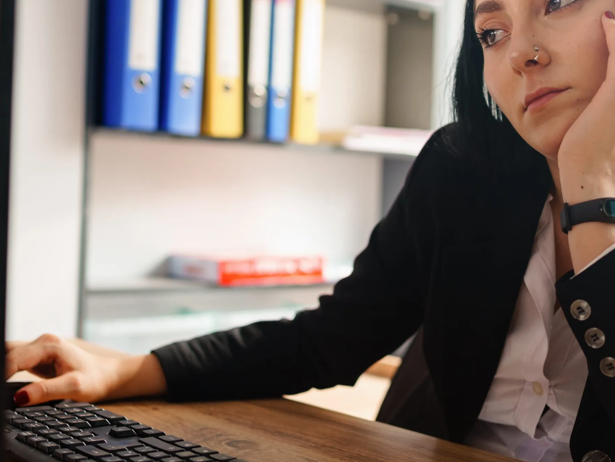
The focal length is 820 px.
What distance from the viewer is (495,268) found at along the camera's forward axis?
3.65 feet

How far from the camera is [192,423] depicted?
0.93 meters

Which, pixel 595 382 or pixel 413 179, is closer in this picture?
pixel 595 382

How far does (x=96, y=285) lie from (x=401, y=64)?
1304 millimetres

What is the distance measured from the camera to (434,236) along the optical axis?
122 centimetres

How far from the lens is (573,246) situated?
0.85 meters

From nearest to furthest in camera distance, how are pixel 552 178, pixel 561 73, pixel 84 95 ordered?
pixel 561 73 → pixel 552 178 → pixel 84 95

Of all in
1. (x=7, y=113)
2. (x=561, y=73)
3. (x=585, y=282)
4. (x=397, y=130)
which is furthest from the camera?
(x=397, y=130)

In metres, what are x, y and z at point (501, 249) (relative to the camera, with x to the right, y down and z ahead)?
(0.27, 0.03, 1.12)

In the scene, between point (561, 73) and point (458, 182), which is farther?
point (458, 182)

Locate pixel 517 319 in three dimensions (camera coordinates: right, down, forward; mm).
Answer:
(286, 120, 1112)

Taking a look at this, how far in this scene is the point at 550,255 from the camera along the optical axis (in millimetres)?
1119

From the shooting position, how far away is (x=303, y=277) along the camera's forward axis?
242 cm

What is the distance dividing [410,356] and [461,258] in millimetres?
229

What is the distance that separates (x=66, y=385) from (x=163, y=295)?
1.20 meters

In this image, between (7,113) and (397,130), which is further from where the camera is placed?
(397,130)

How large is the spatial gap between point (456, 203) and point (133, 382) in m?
0.52

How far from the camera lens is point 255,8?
2154mm

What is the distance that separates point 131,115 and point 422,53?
1128 millimetres

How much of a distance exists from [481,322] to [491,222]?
149mm

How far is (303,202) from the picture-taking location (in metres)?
2.67

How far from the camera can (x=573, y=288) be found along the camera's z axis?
790 mm

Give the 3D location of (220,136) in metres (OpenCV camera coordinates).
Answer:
(-0.23, -0.25, 2.15)
